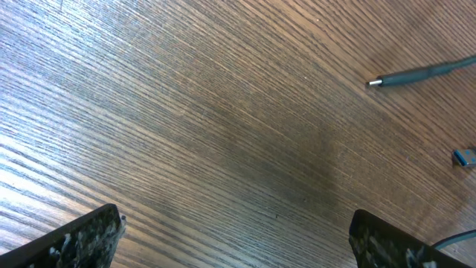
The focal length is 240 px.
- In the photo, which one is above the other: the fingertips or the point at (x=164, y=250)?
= the fingertips
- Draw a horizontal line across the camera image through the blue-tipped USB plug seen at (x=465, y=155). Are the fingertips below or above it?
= below
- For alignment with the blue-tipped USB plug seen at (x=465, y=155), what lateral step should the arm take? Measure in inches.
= right: 6.5
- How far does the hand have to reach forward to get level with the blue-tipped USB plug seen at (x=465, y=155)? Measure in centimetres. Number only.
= 7.9
